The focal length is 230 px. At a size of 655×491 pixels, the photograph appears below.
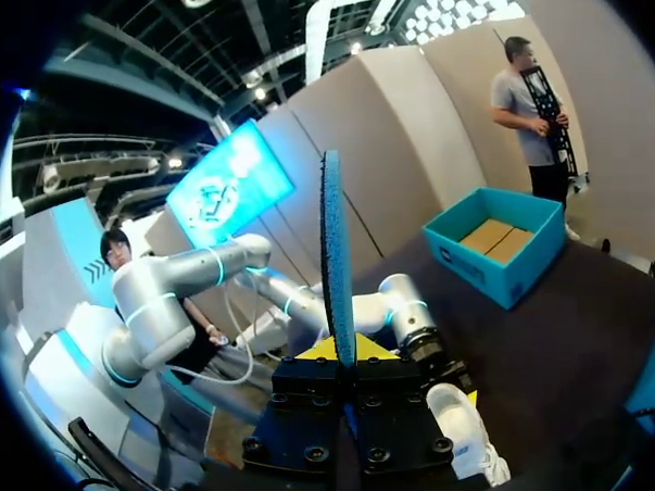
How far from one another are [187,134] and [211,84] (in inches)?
64.72

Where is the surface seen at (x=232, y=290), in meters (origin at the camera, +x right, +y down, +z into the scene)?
(-0.980, 0.454, 2.187)

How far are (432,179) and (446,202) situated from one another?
0.788 ft

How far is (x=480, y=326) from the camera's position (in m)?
0.432

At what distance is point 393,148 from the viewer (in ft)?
5.113

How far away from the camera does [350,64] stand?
1.305 metres

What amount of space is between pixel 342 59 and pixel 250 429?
7398 millimetres

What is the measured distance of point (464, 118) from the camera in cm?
159.2

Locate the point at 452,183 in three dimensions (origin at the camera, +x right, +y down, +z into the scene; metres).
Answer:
(1.026, -0.530, 1.649)

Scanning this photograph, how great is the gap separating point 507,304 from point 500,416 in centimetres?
26.9

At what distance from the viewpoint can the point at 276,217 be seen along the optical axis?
6.805 feet

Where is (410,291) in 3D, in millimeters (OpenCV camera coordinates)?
(196, 110, 513)

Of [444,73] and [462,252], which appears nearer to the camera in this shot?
[462,252]

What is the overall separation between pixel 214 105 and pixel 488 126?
6326 mm

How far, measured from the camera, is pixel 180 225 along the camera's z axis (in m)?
1.704

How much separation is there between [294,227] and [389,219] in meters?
0.852

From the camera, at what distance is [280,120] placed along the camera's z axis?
1.709m

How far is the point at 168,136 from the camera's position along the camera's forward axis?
15.793 feet

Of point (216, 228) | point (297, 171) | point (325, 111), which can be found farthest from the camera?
point (297, 171)

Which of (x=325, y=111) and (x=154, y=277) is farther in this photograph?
(x=325, y=111)

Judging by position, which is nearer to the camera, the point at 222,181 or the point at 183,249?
the point at 222,181

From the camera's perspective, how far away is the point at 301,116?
167.2 cm

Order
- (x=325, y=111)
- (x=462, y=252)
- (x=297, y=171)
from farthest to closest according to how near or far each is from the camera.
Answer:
(x=297, y=171) → (x=325, y=111) → (x=462, y=252)
